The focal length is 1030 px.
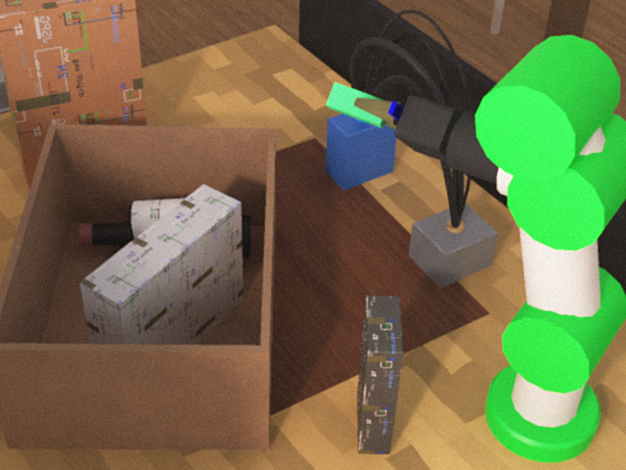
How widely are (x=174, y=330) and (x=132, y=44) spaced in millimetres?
441

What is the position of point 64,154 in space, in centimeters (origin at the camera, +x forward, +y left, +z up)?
(140.3, 33.6, 10.9)

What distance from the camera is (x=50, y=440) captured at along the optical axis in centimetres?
118.7

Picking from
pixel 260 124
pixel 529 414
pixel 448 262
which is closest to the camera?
pixel 529 414

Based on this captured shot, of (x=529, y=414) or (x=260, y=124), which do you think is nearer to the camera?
(x=529, y=414)

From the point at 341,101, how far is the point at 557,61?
0.260 meters

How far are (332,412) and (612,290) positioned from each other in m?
0.366

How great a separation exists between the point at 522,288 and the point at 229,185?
432 mm

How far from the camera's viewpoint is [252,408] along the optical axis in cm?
115.4

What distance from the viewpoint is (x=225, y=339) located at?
4.355 feet

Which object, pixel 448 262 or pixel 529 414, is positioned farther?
pixel 448 262

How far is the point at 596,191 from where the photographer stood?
95.6 cm

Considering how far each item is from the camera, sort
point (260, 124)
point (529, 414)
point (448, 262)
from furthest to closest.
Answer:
point (260, 124) → point (448, 262) → point (529, 414)

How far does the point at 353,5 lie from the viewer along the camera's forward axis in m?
1.796

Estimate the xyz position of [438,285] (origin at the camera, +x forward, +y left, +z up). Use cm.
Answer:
(141.0, -17.3, -6.9)

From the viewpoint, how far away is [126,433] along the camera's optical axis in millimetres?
1180

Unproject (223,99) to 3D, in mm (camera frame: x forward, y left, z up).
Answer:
(1735, 150, 228)

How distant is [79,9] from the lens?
1392mm

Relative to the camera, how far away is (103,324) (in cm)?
117.6

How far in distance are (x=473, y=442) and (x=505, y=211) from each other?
435mm

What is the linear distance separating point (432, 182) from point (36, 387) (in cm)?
71.2

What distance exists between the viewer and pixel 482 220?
1420 millimetres
